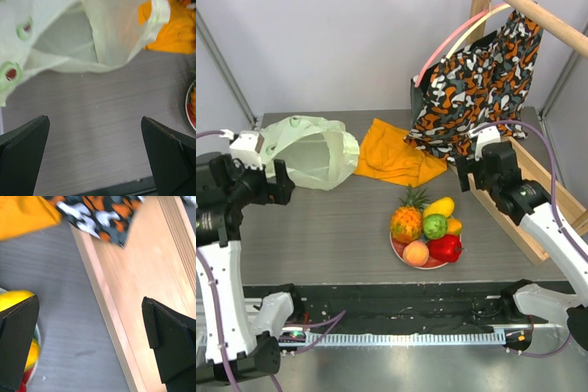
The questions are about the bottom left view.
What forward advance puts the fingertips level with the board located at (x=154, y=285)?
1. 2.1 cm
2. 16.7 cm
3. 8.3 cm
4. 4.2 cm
2
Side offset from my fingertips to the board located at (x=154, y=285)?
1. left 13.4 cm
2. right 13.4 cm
2
